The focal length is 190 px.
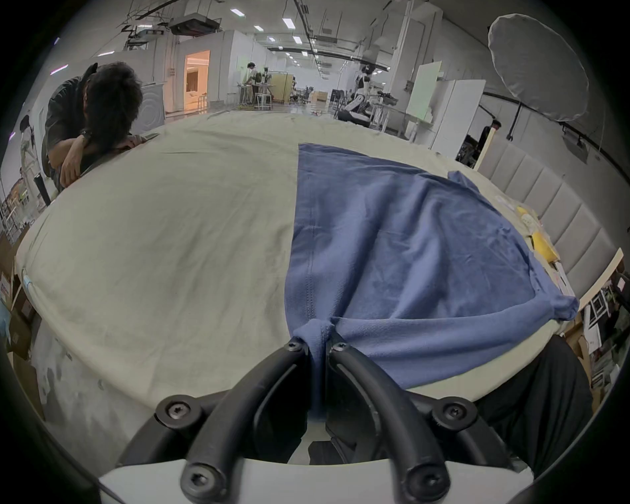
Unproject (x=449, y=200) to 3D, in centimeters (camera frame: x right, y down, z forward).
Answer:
(27.8, -10.6, 31.7)

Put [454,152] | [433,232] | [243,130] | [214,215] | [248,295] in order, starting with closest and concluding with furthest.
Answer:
[248,295] < [214,215] < [433,232] < [243,130] < [454,152]

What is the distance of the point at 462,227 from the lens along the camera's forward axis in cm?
25.7

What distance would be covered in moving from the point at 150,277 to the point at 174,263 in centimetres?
2.5

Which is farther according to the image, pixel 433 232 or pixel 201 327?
pixel 433 232

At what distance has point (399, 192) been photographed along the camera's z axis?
0.277 m

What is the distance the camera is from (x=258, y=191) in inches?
8.46

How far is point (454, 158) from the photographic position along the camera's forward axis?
2.114m

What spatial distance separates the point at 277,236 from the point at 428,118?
4187 millimetres

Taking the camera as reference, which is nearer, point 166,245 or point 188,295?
point 188,295

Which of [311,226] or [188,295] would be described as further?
[311,226]

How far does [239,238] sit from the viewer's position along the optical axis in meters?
0.160

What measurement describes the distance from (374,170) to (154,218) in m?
0.353

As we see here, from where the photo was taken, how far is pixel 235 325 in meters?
0.113

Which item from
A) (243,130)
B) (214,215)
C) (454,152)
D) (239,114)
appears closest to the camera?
(214,215)

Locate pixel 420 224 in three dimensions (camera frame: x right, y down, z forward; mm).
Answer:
(143, -38, 229)

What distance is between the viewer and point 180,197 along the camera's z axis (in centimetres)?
18.9

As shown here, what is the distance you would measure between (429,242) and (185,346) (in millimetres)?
256

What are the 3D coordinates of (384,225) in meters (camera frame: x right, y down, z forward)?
(0.082, -0.032, 0.211)

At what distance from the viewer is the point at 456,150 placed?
80.50 inches

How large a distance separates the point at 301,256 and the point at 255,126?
0.520 meters

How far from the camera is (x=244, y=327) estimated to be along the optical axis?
0.114 m

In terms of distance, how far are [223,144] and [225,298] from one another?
1.179ft
